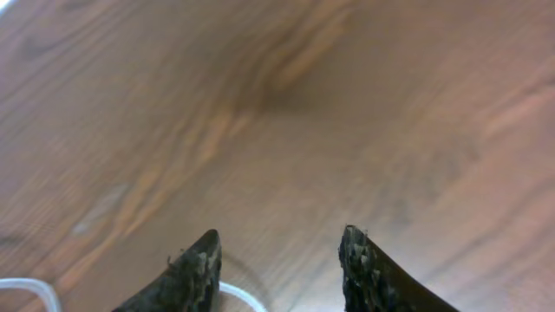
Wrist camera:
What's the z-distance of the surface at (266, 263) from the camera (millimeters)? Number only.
273
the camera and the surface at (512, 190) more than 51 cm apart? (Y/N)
N
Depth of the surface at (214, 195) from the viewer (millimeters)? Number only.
290
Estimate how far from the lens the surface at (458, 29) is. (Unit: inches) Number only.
10.8
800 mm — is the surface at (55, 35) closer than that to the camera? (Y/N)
Y
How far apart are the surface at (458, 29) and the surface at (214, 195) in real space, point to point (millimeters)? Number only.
294
